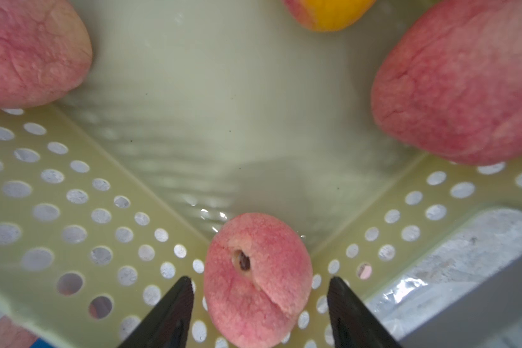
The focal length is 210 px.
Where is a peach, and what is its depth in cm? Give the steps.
Position in the image: (257, 271)
Opposite edges: (207, 254), (303, 308)
Apparent size = √((303 − 207)² + (308 − 254)²) = 110 px
Actual size ≈ 5.8 cm
Distance = focal length × actual size ÷ apparent size = 210 × 5.8 ÷ 110 = 11.1 cm
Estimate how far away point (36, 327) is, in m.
0.084
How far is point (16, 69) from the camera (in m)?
0.090
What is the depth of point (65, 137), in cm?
13.2
